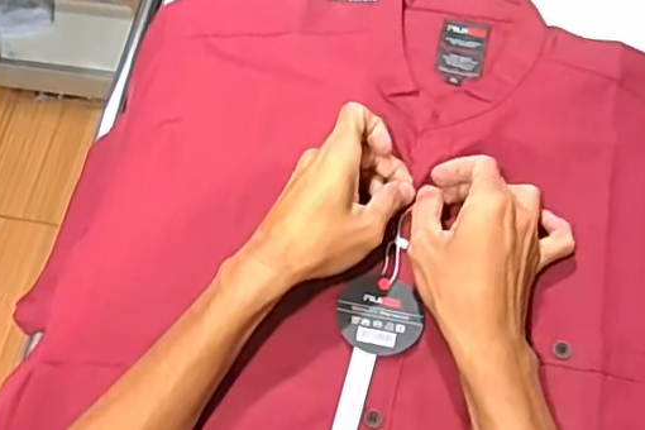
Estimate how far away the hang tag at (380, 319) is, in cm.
48.8
